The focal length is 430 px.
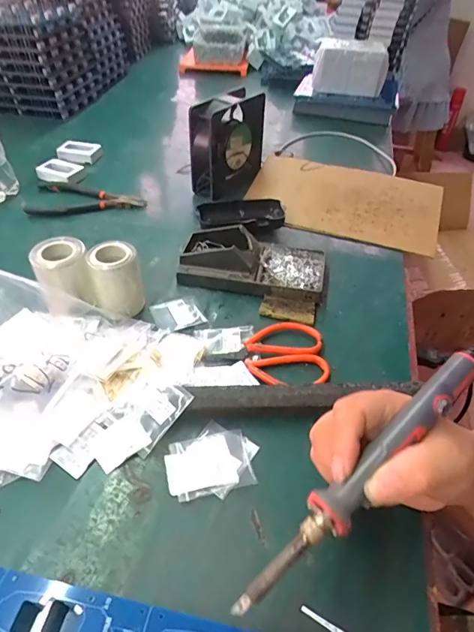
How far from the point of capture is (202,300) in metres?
0.467

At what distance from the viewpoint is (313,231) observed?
22.32 inches

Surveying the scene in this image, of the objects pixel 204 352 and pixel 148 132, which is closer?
pixel 204 352

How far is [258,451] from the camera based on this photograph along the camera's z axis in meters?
0.340

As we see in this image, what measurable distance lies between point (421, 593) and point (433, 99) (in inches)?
72.85

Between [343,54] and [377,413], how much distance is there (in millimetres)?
798

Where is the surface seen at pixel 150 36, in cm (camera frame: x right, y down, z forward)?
(-24.4, -78.8, 122.4)

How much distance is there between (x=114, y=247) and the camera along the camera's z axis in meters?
0.424

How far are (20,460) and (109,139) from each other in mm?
603

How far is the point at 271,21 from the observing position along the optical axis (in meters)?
1.152

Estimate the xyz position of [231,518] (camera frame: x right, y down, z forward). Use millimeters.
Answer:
(-4, 143, 306)

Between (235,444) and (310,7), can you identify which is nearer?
(235,444)

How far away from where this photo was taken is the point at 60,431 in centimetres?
34.0

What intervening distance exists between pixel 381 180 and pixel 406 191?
39mm

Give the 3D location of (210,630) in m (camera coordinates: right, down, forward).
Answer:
(-0.015, 0.176, 0.243)

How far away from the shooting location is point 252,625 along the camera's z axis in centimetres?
26.2

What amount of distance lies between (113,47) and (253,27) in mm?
399

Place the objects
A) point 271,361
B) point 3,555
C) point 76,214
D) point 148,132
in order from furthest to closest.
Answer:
point 148,132
point 76,214
point 271,361
point 3,555

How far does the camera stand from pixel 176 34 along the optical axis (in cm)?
128.4

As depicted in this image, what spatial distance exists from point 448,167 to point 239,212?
2.221 m

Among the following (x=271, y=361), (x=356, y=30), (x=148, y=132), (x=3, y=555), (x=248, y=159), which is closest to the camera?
(x=3, y=555)

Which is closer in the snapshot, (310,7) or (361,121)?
(361,121)

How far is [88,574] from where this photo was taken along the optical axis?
0.277 meters
